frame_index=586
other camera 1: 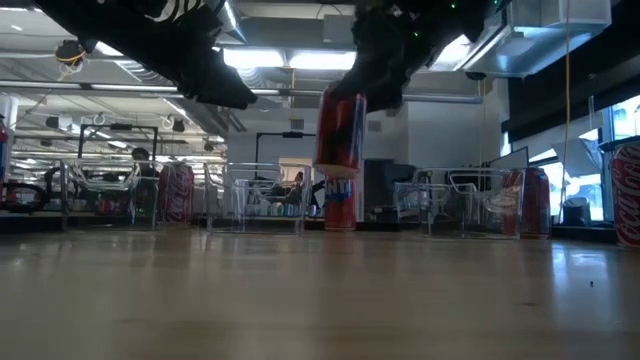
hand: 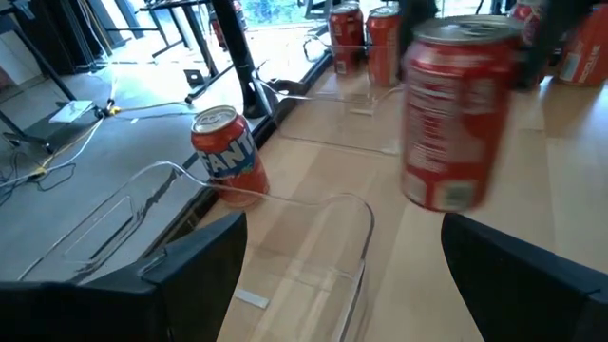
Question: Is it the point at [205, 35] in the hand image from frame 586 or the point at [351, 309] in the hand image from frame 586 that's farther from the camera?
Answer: The point at [205, 35] in the hand image from frame 586.

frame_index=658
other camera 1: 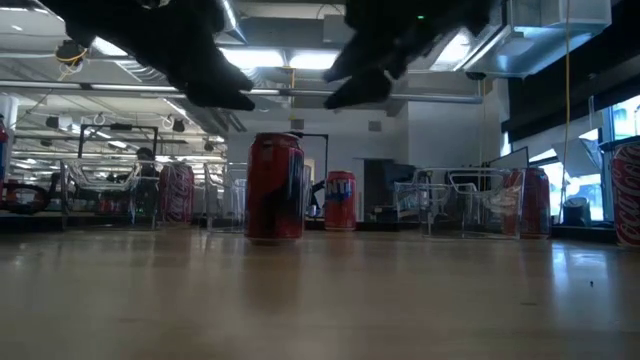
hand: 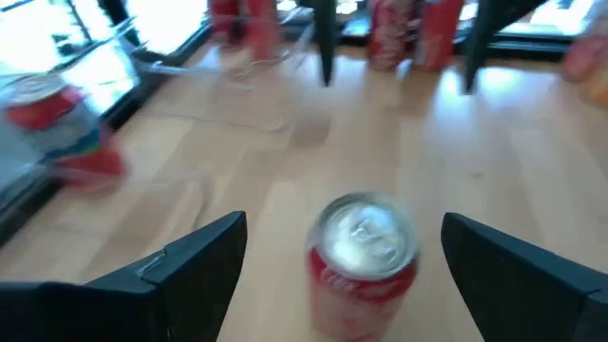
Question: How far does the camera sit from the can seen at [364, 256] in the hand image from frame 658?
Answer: 15.6 cm.

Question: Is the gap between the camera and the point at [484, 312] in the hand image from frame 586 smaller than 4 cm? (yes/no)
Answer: No.

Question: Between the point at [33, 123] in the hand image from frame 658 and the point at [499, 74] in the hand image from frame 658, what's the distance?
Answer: 60.2 cm.

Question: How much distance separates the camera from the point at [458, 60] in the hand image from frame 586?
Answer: 14.9 cm.

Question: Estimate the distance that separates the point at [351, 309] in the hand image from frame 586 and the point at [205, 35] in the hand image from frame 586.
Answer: 331.3 cm.

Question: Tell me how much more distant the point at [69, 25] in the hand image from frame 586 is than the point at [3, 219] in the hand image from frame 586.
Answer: 154.3 cm.

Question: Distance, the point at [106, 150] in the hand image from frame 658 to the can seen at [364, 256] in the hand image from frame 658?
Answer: 29.8 cm.

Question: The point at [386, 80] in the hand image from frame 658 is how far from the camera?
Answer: 48.7 cm.

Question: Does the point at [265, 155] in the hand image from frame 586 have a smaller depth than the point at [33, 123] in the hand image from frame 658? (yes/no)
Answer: No.

